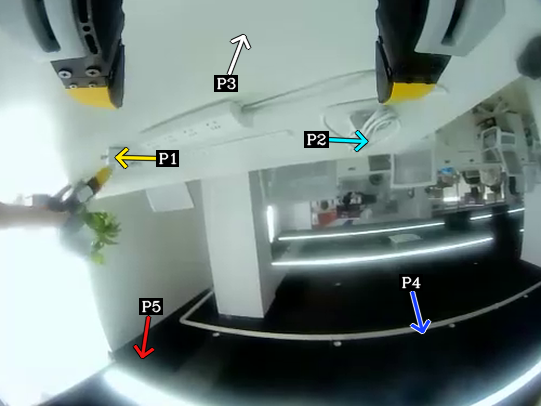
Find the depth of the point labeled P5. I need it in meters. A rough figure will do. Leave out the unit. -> 2.0
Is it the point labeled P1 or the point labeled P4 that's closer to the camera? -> point labeled P1
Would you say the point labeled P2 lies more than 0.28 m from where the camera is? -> Yes.
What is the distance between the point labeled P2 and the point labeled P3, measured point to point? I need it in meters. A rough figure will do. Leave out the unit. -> 0.4
